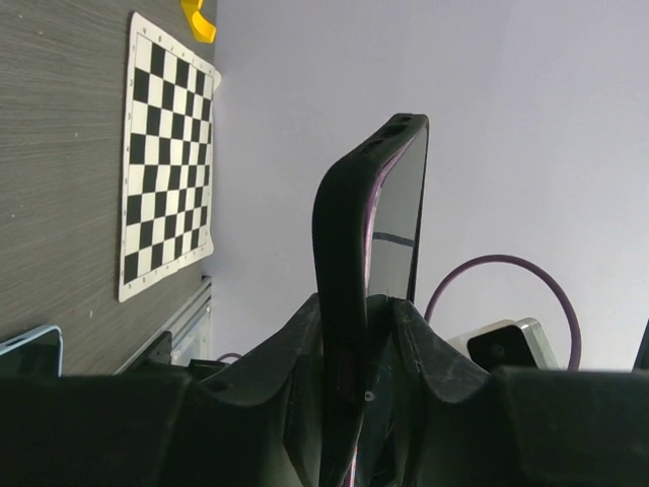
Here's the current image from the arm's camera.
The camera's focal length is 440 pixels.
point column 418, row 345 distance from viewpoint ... 9.0 cm.
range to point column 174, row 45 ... 60.9 cm.
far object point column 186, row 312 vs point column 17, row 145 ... Point column 186, row 312.
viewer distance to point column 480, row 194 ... 82.1 cm.
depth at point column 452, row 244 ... 85.3 cm.
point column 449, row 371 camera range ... 7.6 cm.
